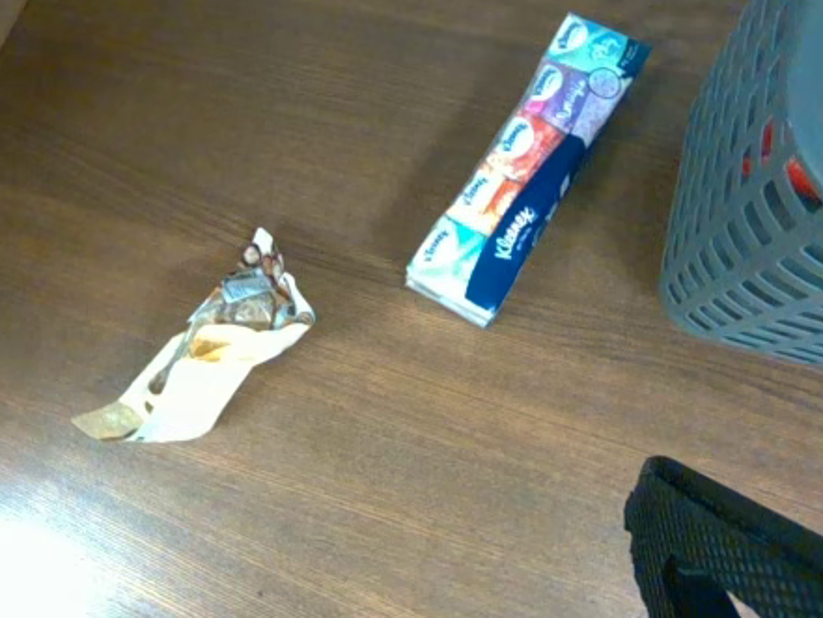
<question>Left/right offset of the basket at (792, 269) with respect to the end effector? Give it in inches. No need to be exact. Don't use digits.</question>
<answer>right: nine inches</answer>
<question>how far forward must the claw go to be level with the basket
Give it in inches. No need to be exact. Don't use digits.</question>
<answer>eight inches</answer>
